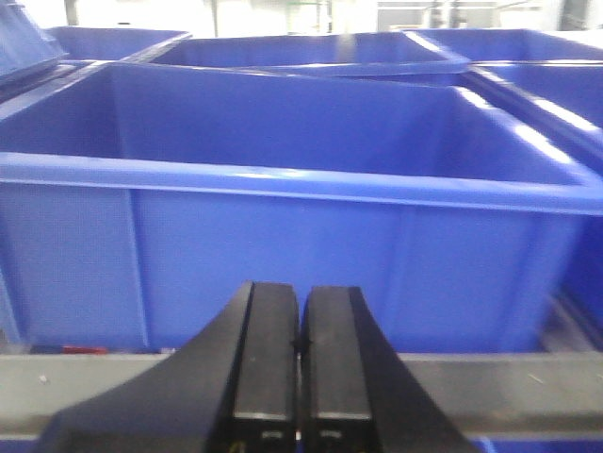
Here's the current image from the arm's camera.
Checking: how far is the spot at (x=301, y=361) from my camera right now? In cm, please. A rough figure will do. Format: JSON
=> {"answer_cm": 9}
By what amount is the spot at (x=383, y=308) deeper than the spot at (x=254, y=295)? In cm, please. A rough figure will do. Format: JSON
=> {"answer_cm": 26}
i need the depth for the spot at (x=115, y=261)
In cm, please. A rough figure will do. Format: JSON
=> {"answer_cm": 35}
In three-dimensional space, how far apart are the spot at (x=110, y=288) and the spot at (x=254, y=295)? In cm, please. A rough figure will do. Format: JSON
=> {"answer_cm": 28}
